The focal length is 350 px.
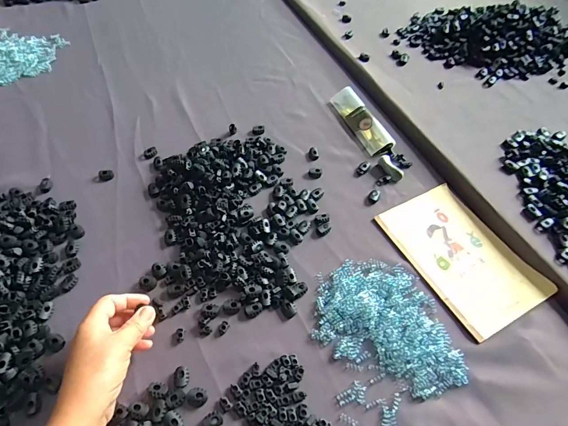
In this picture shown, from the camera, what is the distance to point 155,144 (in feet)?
1.953

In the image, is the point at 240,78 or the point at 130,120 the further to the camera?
the point at 240,78

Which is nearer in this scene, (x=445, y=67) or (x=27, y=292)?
(x=27, y=292)

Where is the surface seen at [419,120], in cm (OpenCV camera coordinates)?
(24.4, -16.9, 66.5)

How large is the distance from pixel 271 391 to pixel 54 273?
0.317m

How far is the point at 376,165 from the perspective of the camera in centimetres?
61.2

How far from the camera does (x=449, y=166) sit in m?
0.611

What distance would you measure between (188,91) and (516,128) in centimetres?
61.5

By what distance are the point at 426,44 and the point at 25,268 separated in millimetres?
874

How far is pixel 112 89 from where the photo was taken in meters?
0.664

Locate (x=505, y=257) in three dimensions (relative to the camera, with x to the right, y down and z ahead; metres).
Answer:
(0.316, 0.065, 0.538)

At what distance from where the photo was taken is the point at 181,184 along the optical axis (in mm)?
519

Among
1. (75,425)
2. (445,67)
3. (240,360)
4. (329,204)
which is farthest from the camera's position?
(445,67)

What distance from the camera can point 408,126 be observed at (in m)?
0.665

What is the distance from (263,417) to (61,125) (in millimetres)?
577

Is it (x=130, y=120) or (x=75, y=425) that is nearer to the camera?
(x=75, y=425)

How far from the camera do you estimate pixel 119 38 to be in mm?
765

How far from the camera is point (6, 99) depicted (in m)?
0.627

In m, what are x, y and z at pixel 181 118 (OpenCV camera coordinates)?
(-0.192, -0.174, 0.637)

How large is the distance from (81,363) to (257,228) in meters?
0.271

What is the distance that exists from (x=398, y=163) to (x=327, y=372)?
37.5cm

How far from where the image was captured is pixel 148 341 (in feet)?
1.301

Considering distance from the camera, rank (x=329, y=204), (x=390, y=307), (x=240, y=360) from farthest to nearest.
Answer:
(x=329, y=204) > (x=390, y=307) > (x=240, y=360)
